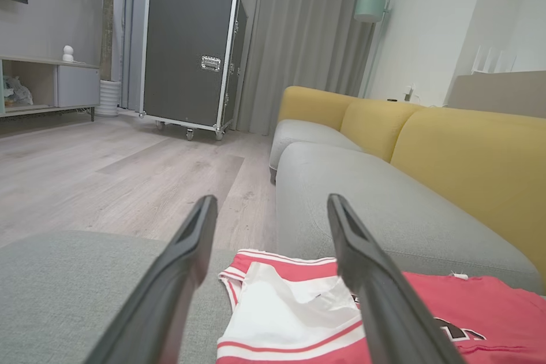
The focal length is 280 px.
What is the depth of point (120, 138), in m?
2.214
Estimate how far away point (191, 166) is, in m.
1.876
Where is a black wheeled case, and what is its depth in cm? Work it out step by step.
Location: (186, 47)
Edge pixels: (144, 53), (233, 60)
Span in pixels = √((233 − 144)² + (60 − 53)²) = 89 px
Physical span ≈ 74.2 cm
Distance = focal length × physical span / span in pixels = 280 × 74.2 / 89 = 233.4 cm
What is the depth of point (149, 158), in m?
1.905
